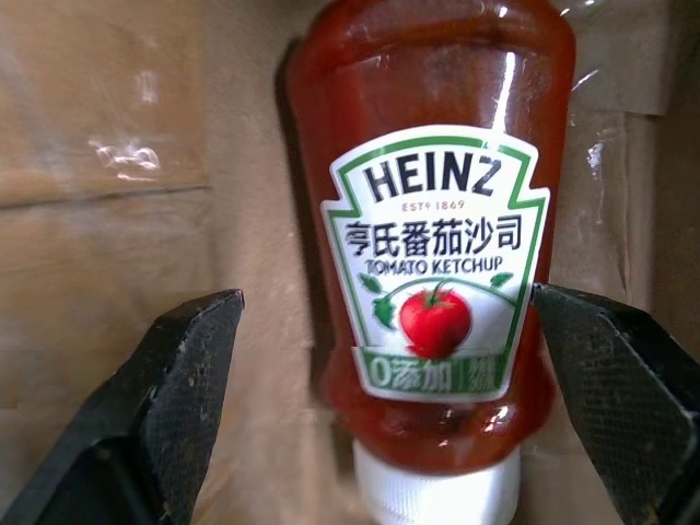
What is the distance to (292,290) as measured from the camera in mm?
136

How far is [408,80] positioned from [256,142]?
5.2 cm

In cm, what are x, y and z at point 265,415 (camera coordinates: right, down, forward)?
(-2.5, 4.9, 13.7)

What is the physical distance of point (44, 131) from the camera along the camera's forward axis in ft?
0.282

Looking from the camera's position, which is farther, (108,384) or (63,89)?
(63,89)

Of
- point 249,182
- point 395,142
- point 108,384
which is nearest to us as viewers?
point 108,384

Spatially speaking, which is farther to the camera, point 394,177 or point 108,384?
point 394,177

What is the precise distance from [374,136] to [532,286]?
0.151 feet

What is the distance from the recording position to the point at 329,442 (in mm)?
156

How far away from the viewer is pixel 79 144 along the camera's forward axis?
90 millimetres

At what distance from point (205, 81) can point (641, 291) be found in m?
0.132

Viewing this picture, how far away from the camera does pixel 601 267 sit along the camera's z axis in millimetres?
123

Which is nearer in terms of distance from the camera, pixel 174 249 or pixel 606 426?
pixel 606 426

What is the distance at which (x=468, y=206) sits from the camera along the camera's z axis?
89 mm

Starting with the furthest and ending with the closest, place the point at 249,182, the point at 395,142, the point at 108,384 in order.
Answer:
1. the point at 249,182
2. the point at 395,142
3. the point at 108,384

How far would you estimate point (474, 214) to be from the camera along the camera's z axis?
90mm

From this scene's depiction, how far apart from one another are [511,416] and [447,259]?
0.040 meters

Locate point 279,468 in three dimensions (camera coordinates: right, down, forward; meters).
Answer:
(-0.021, 0.069, 0.143)

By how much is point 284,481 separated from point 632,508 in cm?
10.7

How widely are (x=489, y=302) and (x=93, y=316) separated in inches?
3.44

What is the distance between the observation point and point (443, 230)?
9.1 centimetres

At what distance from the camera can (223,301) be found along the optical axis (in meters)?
0.087

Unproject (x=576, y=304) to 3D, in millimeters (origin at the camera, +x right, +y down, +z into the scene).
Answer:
(45, 8, 82)
